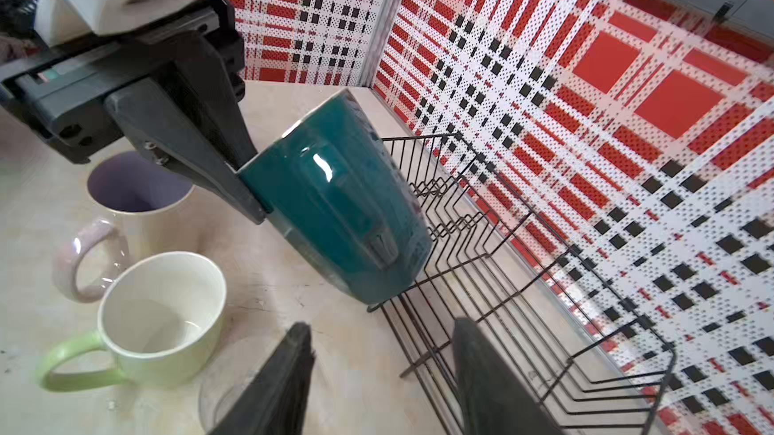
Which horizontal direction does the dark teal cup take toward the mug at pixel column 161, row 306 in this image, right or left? left
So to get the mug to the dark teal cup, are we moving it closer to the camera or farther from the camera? closer
